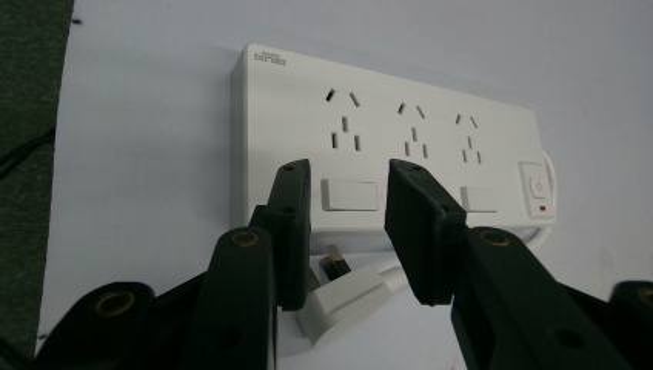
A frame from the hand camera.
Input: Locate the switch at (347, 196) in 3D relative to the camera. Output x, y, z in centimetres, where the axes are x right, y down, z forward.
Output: [1.0, 0.5, 15.7]
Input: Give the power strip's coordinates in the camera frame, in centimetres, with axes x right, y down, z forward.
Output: [0.6, -3.5, 16.7]
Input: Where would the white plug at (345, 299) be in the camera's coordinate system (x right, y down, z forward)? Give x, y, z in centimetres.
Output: [0.8, 4.7, 13.7]
